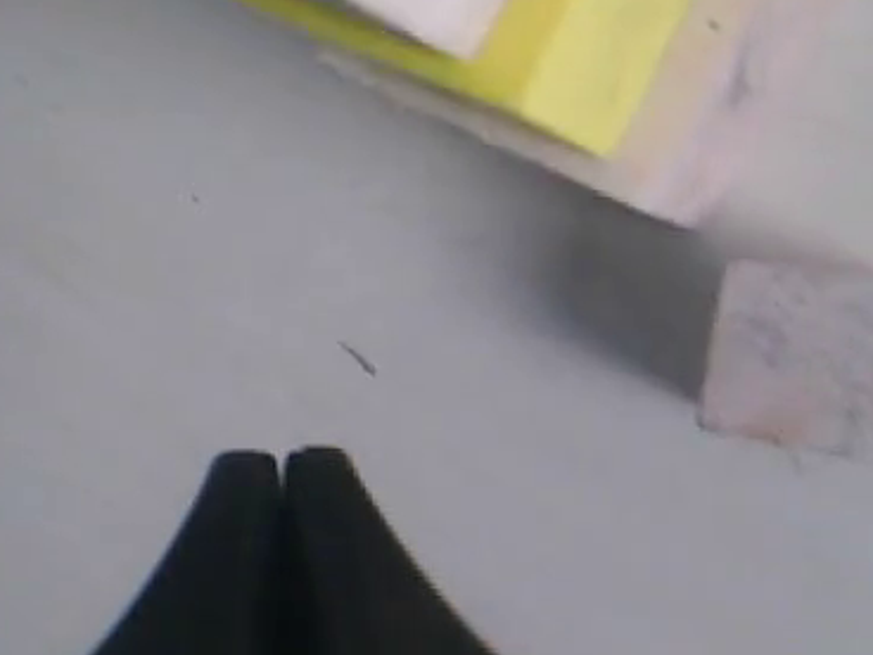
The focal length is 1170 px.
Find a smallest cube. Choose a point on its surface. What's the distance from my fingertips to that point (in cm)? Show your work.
Where the fingertips would meet: pixel (281, 540), depth: about 12.0 cm
Smallest cube: pixel (817, 347), depth: about 24.1 cm
Forward = object depth - fingertip depth = 24.1 - 12.0 = 12.1 cm
Right of the fingertips: about 11.1 cm
Down from the fingertips: about -0.6 cm
Straight-line distance = sqrt(forward^2 + right^2 + down^2) = sqrt(12.1^2 + 11.1^2 + (-0.6)^2) = 16.4 cm
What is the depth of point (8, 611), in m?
0.393
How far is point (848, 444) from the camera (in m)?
0.237
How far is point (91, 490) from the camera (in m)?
0.380
